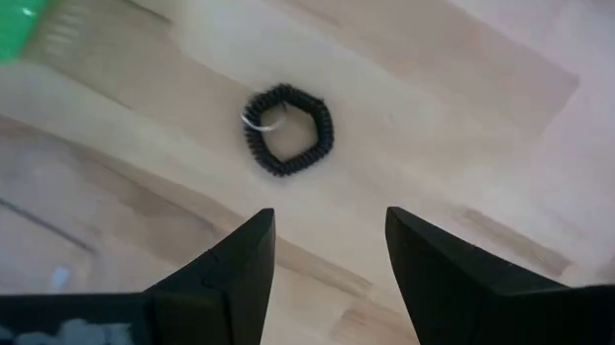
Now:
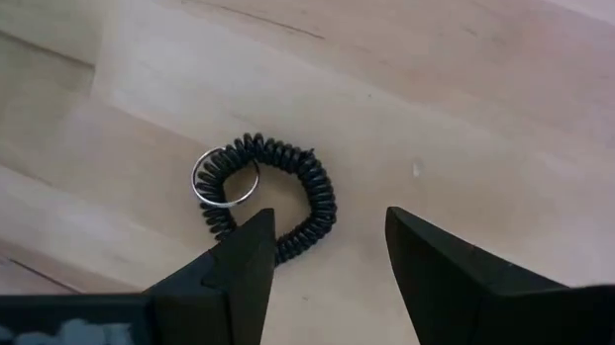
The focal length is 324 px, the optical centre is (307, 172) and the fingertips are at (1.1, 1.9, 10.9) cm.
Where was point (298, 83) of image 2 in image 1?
[319, 51]
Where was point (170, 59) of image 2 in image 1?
[230, 24]
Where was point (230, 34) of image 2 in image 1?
[275, 11]
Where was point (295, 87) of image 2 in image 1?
[316, 54]
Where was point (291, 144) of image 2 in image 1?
[310, 94]
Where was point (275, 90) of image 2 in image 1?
[302, 54]
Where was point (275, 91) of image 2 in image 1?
[302, 55]
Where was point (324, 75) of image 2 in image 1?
[337, 48]
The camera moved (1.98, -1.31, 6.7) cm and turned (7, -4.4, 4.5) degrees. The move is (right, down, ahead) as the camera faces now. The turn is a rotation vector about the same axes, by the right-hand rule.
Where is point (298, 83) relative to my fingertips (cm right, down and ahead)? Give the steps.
Same point in image 1: (319, 51)
Lens distortion: small
Without the rotation = (319, 51) rotated by (-7, 4.4, -4.5) degrees = (335, 92)
Disparity in x = 335 - 298 = 37 px
Pixels from centre = 335 - 307 = 28 px
Depth = (focal length · move right - pixels from centre · move ahead) / disparity = (324 · 1.98 - 28 · 6.7) / 37 = (641.52 - 187.6) / 37 = 453.92 / 37 = 12.3 cm
Right of the camera = (x - centre x) · depth / focal length = (298 - 307) · 12.3 / 324 = -0.3 cm
Down from the camera = (y - centre y) · depth / focal length = (83 - 172) · 12.3 / 324 = -3.4 cm
From the fingertips = (right, down, depth) - fingertips = (-0.3, -3.4, 12.3) - (1.1, 1.9, 10.9) = (-1.4, -5.3, 1.4) cm
Between the fingers? no
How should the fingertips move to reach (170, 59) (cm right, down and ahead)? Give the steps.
Same point in image 1: (230, 24)
Lens distortion: small
Without the rotation = (230, 24) rotated by (-7, 4.4, -4.5) degrees = (250, 76)
Disparity in x = 250 - 170 = 80 px
Pixels from centre = 250 - 307 = -57 px
Depth = (focal length · move right - pixels from centre · move ahead) / disparity = (324 · 1.98 - (-57) · 6.7) / 80 = (641.52 - (-381.9)) / 80 = 1023.42 / 80 = 12.8 cm
Right of the camera = (x - centre x) · depth / focal length = (170 - 307) · 12.8 / 324 = -5.4 cm
Down from the camera = (y - centre y) · depth / focal length = (59 - 172) · 12.8 / 324 = -4.5 cm
From the fingertips = (right, down, depth) - fingertips = (-5.4, -4.5, 12.8) - (1.1, 1.9, 10.9) = (-6.5, -6.4, 1.9) cm
Between the fingers? no
